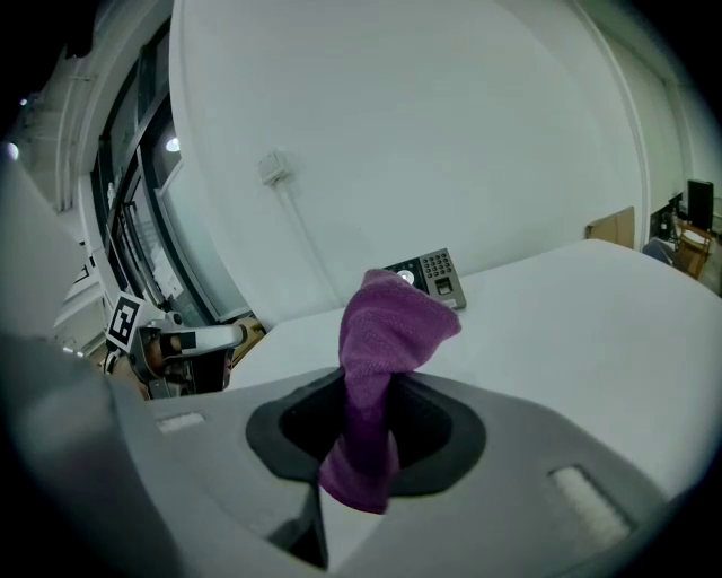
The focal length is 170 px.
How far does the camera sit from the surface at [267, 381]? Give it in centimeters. 36.1 centimeters
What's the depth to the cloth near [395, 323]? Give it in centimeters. 9.7 centimeters
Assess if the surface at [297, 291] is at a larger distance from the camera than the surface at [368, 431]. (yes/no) Yes
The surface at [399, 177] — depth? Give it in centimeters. 43.1 centimeters
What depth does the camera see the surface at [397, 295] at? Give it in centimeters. 10.2 centimeters
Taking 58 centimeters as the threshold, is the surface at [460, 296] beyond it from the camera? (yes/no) No
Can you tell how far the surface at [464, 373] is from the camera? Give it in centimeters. 20.6 centimeters
